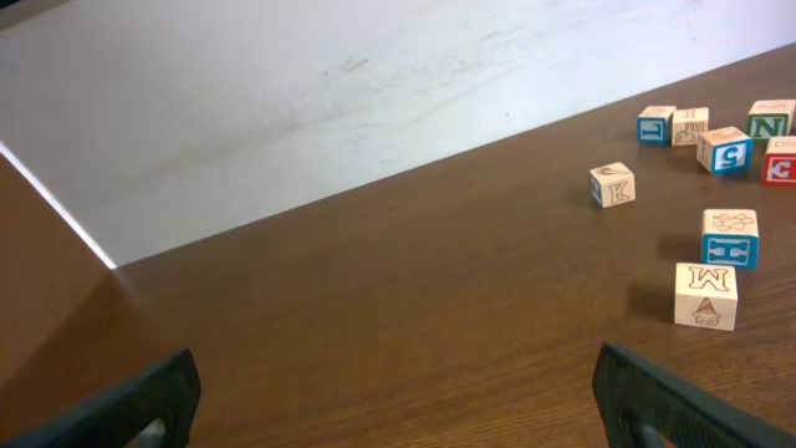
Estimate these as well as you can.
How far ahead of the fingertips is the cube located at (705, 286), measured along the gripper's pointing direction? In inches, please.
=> 5.4 in
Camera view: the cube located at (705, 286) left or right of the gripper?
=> Right
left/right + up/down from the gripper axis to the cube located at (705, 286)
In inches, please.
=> 7.5 in to the right, 2.8 in down
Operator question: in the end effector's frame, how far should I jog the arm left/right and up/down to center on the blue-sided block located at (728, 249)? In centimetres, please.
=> 23.3 cm to the right, 6.7 cm down
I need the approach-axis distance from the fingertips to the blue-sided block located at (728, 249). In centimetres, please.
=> 17.6 cm
